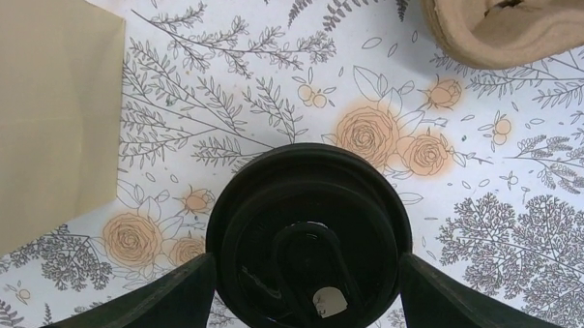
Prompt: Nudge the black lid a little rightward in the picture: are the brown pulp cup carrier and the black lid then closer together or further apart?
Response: closer together

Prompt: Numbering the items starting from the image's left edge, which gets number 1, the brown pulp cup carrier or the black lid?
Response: the black lid

